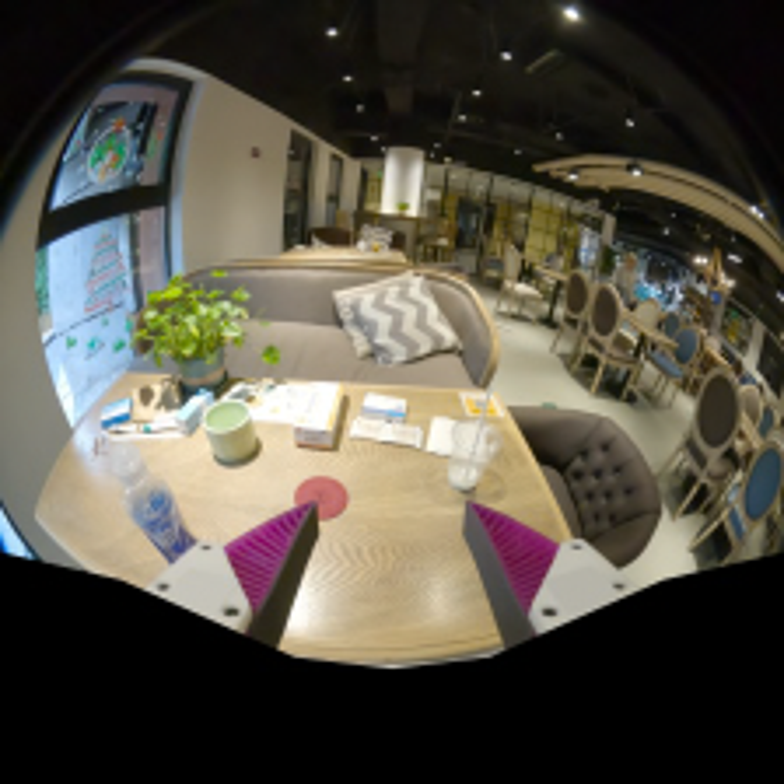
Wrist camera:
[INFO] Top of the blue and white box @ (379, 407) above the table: 22 millimeters
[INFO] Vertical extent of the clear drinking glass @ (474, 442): 106 millimeters
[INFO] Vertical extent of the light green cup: 76 millimeters
